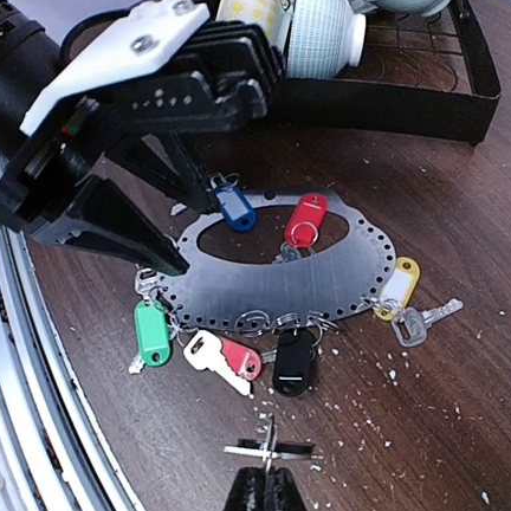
### If a scanner moves across this frame left to right, which of the red-tagged key located at (x=302, y=233) or the green tag located at (x=154, y=345) gets scanned earlier?
The green tag.

### Measuring each object's horizontal distance from the right edge of the image, which is farther, the white key located at (x=204, y=354) or the silver key located at (x=412, y=324)?
The white key.

### In the camera image, which way should you not move to go from the green tag located at (x=154, y=345) toward the red-tagged key located at (x=302, y=233), left or right?
Left.

### For a person standing where the camera is and facing the same way, which hand, left or right, is nearer to the silver key located at (x=412, y=324)?
Right.

